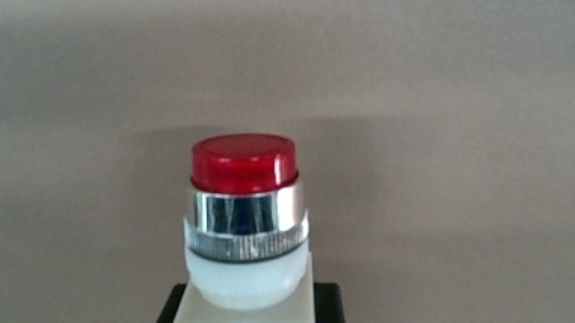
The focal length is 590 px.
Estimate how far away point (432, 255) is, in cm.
17.7
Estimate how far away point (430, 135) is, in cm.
16.9
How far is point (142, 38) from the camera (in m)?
0.162
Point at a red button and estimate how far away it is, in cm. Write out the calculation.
Location: (236, 165)
Edge pixels: (193, 164), (295, 164)
Apparent span = 295 - 193 = 102 px
Actual span ~ 2.3 cm
Depth = focal length * actual span / apparent span = 590 * 2.3 / 102 = 13.3 cm
